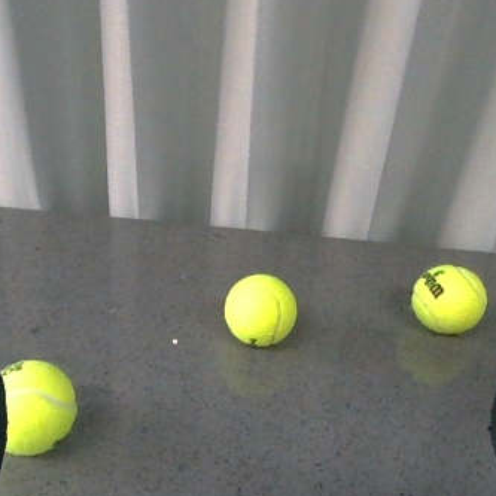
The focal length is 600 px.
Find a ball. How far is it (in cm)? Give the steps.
Pixel: (261, 303)
Endpoints: (225, 310), (297, 310)
Apparent size = 297 - 225 = 72 px
Physical size ≈ 6.5 cm
Depth = focal length × physical size / apparent size = 600 × 6.5 / 72 = 54.2 cm
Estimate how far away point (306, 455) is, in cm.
44.7
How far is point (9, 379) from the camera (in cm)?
41.2
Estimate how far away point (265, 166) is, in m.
0.709
